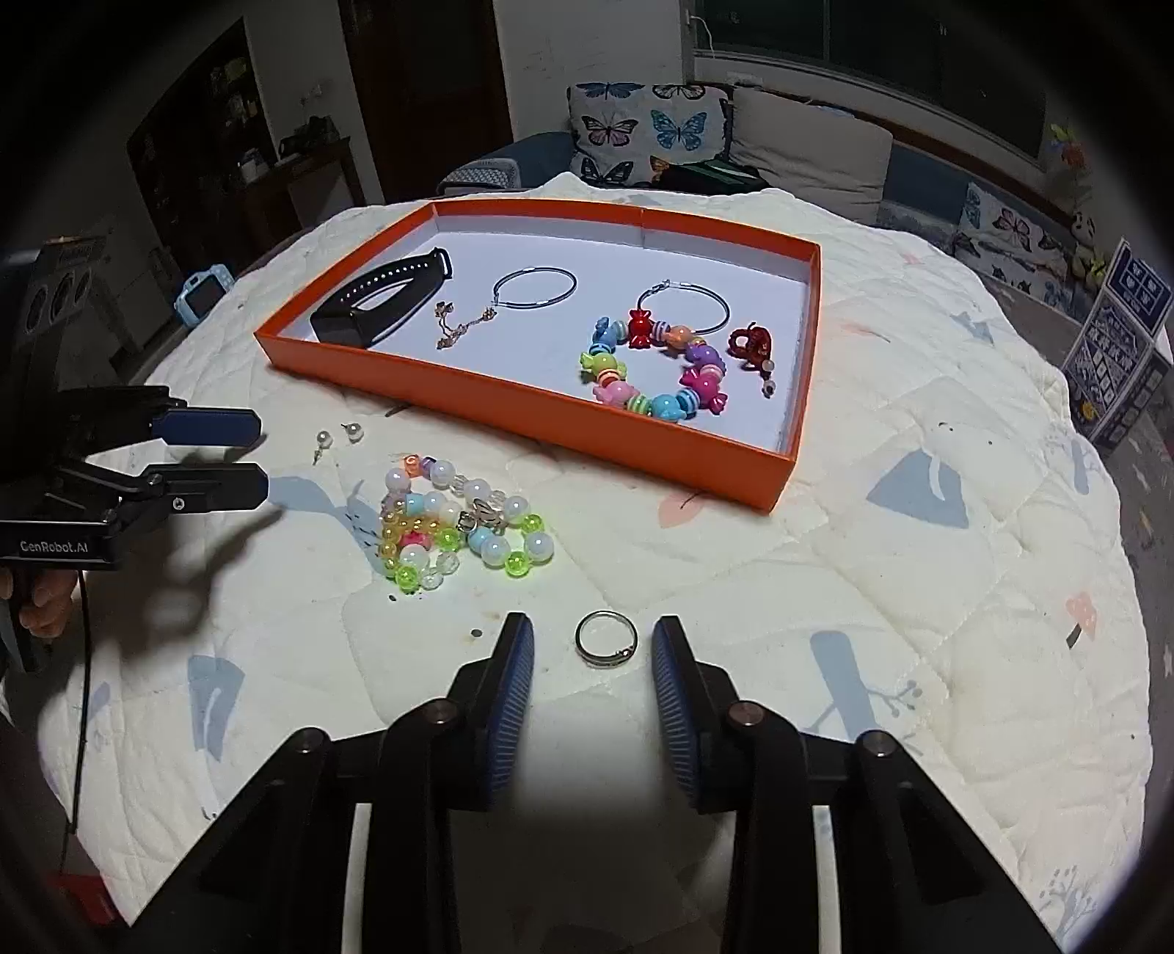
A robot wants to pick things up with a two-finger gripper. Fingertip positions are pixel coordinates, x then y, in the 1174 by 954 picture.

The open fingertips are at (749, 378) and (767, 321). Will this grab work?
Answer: Yes

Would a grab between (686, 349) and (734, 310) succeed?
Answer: No

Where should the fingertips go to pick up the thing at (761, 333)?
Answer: [[740, 371], [763, 323]]

